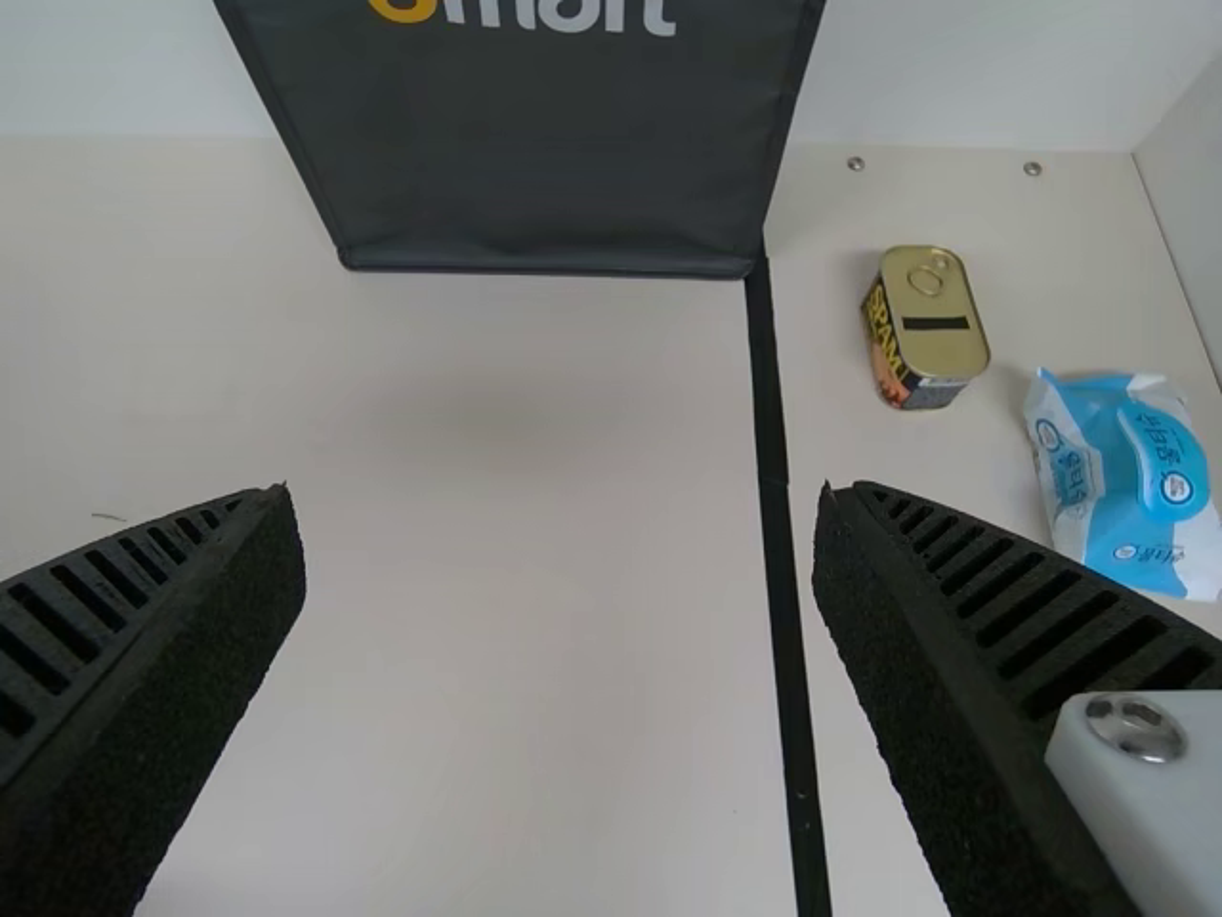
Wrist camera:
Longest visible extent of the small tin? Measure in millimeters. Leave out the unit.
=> 108
